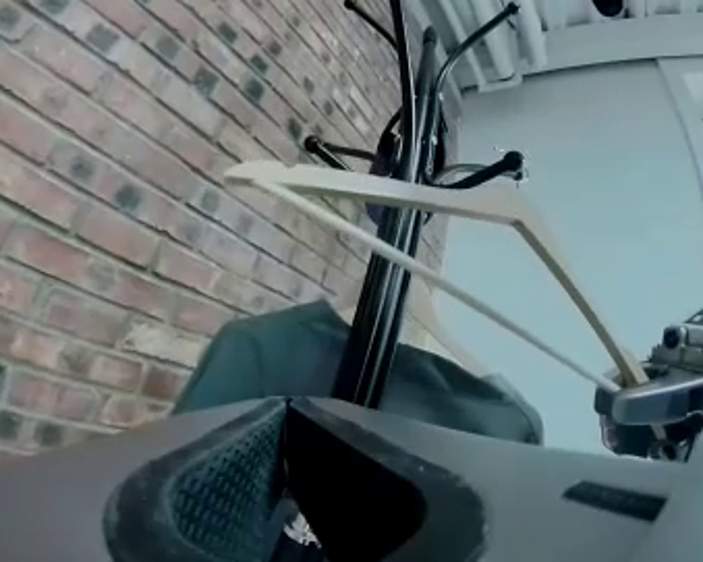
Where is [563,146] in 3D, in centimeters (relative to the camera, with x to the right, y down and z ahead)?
(96.2, -56.1, 123.8)

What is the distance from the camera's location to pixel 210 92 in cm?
41.7

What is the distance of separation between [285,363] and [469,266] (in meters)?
1.056

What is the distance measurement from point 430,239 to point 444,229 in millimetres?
176

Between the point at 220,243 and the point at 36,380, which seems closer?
the point at 36,380

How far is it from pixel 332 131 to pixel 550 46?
146.2 cm

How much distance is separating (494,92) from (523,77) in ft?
0.602

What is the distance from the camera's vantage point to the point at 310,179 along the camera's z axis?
0.228 metres

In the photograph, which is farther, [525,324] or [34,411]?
[525,324]

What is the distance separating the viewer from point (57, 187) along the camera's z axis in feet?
0.859

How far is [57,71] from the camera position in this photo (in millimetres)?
227

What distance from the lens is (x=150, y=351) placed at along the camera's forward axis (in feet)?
1.289

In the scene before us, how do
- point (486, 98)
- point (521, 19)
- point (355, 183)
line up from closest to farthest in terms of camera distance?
1. point (355, 183)
2. point (521, 19)
3. point (486, 98)

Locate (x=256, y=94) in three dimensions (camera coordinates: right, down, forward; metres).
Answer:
(-0.164, -0.342, 0.492)

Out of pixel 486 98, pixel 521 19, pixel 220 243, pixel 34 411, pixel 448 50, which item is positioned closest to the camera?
pixel 34 411

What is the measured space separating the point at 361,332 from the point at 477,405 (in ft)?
0.567

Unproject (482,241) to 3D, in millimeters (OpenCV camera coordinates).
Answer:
(543, -154, 1287)

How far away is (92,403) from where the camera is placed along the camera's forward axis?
32.6 centimetres

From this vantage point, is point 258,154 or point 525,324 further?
point 525,324

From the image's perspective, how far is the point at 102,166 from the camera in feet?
0.999

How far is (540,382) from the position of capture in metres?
1.040

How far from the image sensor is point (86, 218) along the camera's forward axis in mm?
298

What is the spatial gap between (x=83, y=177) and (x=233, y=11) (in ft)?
1.358
